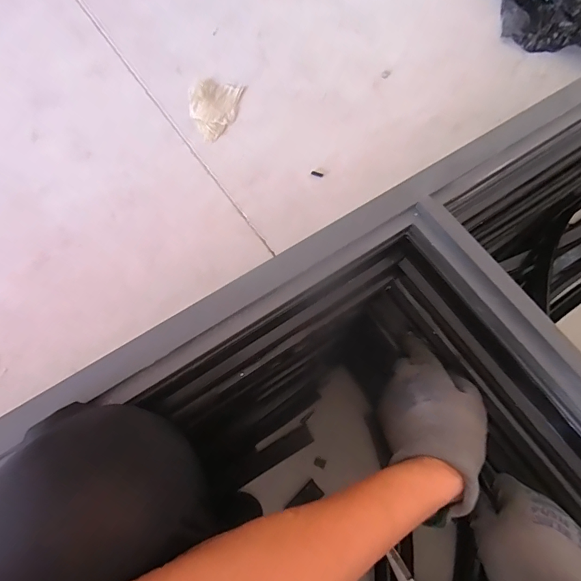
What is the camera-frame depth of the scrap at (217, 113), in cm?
88.0
